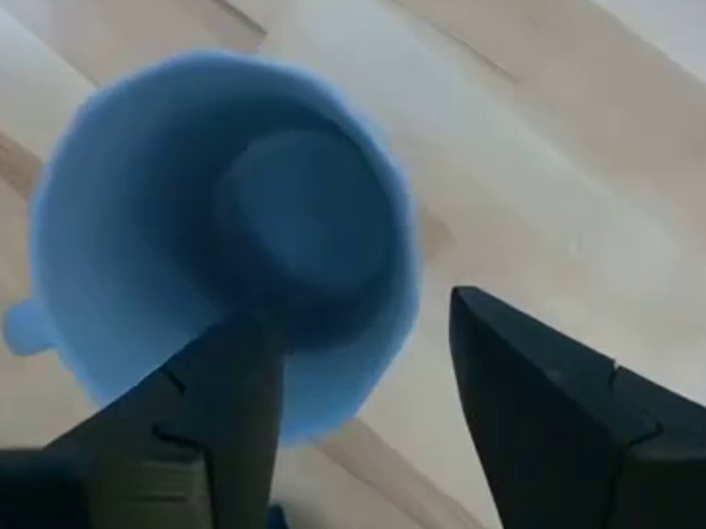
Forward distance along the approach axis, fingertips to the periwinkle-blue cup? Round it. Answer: 11 cm
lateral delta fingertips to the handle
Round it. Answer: Left by 13 cm
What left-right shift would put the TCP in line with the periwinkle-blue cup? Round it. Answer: Left by 5 cm
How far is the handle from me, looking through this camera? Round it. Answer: 25 cm
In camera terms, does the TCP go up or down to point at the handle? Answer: Down
